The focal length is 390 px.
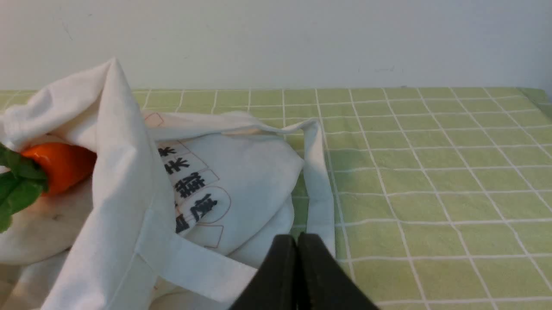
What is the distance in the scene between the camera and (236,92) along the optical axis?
568 millimetres

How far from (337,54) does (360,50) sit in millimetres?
31

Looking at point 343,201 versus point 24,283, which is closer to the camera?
point 24,283

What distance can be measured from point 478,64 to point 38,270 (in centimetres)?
55.4

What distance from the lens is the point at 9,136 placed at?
266 millimetres

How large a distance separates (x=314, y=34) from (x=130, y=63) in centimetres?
26.3

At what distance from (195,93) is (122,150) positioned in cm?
38.3

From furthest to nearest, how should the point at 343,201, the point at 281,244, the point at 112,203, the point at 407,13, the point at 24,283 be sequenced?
the point at 407,13, the point at 343,201, the point at 24,283, the point at 112,203, the point at 281,244

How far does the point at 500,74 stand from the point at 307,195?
14.21 inches

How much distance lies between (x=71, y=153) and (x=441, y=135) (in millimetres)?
376

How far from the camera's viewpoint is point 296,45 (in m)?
0.530

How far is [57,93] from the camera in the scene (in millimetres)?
265

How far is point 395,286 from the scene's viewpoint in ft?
0.950

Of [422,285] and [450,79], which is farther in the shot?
[450,79]

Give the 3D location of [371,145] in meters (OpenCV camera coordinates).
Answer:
(0.099, -0.019, 0.444)

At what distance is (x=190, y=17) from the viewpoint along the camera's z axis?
0.512 meters

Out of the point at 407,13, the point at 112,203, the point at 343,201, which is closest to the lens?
the point at 112,203

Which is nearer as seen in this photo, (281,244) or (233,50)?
(281,244)

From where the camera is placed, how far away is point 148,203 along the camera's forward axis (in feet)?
0.687

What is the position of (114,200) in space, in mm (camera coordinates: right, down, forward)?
(-81, 18, 188)

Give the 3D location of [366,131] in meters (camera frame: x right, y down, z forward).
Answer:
(0.098, -0.037, 0.469)

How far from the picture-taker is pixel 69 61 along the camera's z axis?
0.560m

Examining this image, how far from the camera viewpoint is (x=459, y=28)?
0.508 metres
